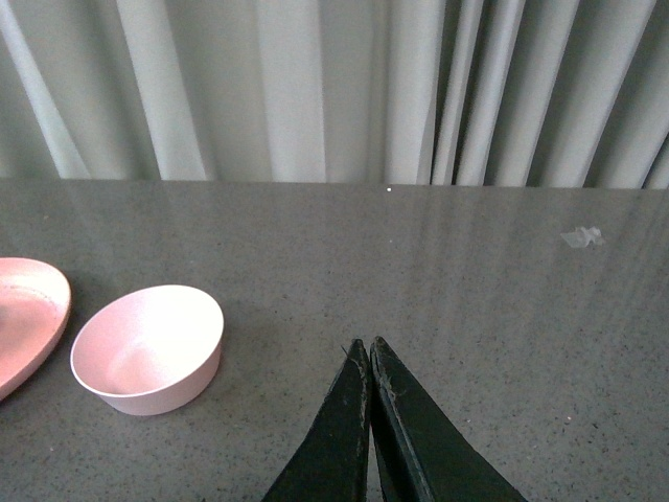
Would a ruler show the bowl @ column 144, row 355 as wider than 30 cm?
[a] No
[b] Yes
a
